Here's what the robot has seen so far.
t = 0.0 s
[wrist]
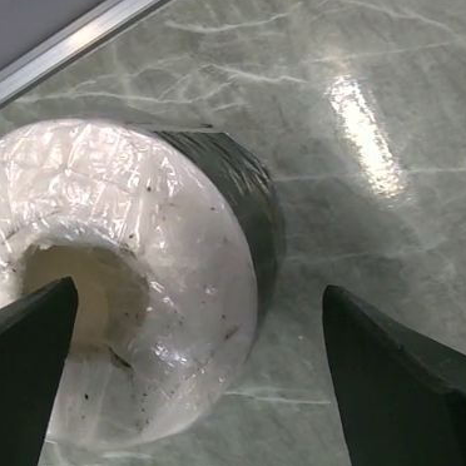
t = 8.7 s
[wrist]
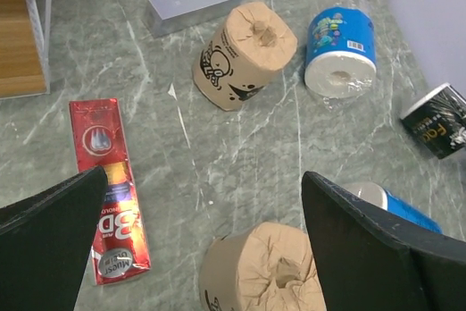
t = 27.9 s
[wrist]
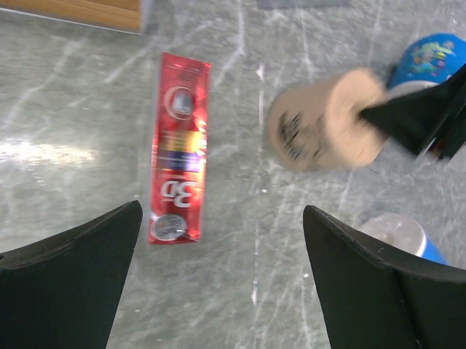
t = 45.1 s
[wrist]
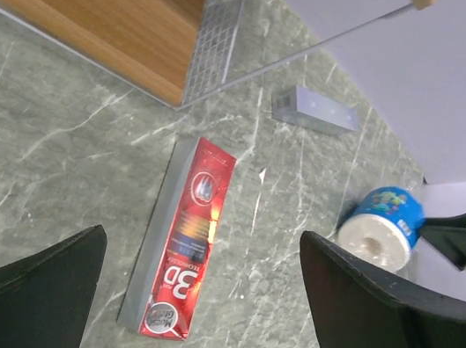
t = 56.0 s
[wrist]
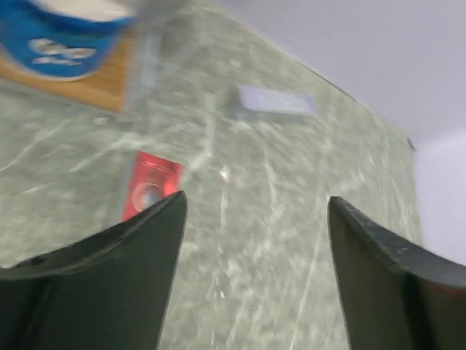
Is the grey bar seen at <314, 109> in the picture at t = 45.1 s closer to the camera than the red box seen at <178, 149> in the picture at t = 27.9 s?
No
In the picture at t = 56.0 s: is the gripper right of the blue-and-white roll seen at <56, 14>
Yes
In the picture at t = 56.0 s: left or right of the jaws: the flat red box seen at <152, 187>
Left
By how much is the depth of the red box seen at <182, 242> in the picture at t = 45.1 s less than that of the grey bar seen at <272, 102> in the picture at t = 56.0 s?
21.3 cm
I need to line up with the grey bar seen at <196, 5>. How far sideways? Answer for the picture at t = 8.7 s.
Left 2.8 cm
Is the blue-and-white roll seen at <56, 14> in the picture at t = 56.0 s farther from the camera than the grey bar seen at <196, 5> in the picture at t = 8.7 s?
No
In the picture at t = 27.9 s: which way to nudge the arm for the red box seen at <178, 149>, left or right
Left
